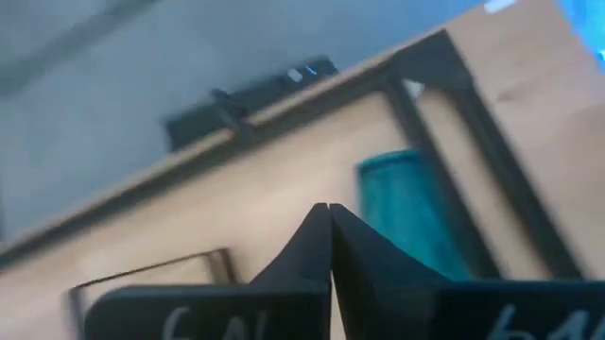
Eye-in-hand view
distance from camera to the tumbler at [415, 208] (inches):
10.9
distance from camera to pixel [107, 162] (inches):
47.6
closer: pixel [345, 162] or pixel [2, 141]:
pixel [345, 162]
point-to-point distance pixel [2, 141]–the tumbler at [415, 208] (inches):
71.5
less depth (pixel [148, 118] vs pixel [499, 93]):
pixel [499, 93]
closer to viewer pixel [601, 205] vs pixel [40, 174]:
pixel [601, 205]
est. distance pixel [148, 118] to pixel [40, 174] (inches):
22.1
